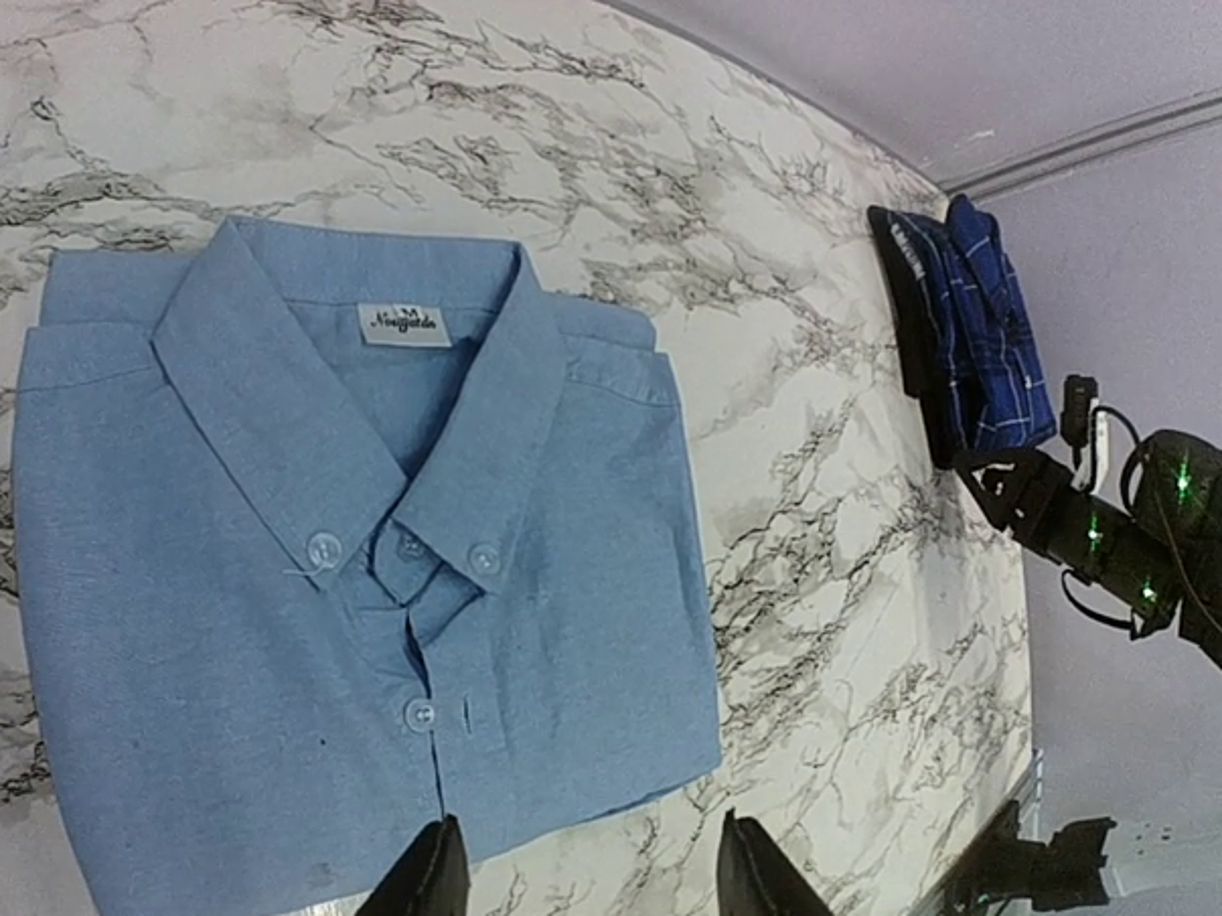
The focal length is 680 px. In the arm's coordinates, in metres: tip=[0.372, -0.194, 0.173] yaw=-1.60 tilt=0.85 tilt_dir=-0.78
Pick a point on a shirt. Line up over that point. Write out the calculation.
Shirt: pixel (355, 590)
Going straight down, the gripper lands at: (337, 724)
Error right in the picture ≈ 0.011 m
Error up in the picture ≈ 0.042 m
Picture right, in the arm's axes = (cos(yaw), sin(yaw)) = (cos(-1.60), sin(-1.60)) = (-0.029, -1.000)
Picture up, in the arm's axes = (-sin(yaw), cos(yaw)) = (1.000, -0.029)
Move = error right × picture right + error up × picture up = 0.011 × (-0.029, -1.000) + 0.042 × (1.000, -0.029) = (0.042, -0.012) m
Target = tip + move = (0.372, -0.194) + (0.042, -0.012) = (0.414, -0.206) m
Distance to move = √(0.042² + (-0.012)²) = 0.044 m
Lined up before moving (within 0.02 m)? 0.044 ≥ 0.02, so no
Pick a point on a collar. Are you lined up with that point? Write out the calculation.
Collar: pixel (278, 418)
Going straight down, the gripper lands at: (337, 724)
Error right in the picture ≈ -0.021 m
Error up in the picture ≈ 0.094 m
Picture right, in the arm's axes = (cos(yaw), sin(yaw)) = (cos(-1.60), sin(-1.60)) = (-0.029, -1.000)
Picture up, in the arm's axes = (-sin(yaw), cos(yaw)) = (1.000, -0.029)
Move = error right × picture right + error up × picture up = -0.021 × (-0.029, -1.000) + 0.094 × (1.000, -0.029) = (0.095, 0.018) m
Target = tip + move = (0.372, -0.194) + (0.095, 0.018) = (0.467, -0.176) m
Distance to move = √(0.095² + 0.018²) = 0.097 m
Lined up (within 0.02 m)? 0.097 ≥ 0.02, so no
